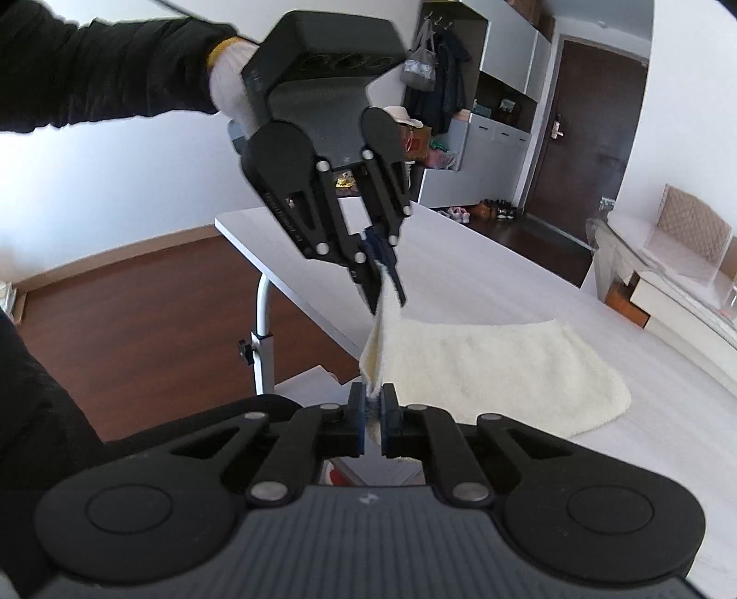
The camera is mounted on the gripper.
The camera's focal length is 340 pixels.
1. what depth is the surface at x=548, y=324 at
0.332m
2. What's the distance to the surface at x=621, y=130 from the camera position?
2.254m
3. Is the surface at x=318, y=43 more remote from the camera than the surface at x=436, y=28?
no
